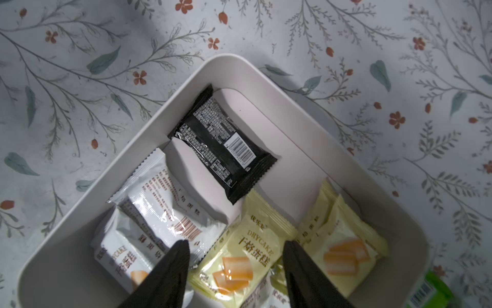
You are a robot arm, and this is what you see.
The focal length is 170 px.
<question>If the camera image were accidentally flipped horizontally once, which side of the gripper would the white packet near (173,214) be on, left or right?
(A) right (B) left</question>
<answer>A</answer>
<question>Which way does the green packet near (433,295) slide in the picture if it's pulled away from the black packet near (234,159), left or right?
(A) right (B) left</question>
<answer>A</answer>
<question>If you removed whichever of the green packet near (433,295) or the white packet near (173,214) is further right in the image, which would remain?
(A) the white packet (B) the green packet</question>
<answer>A</answer>
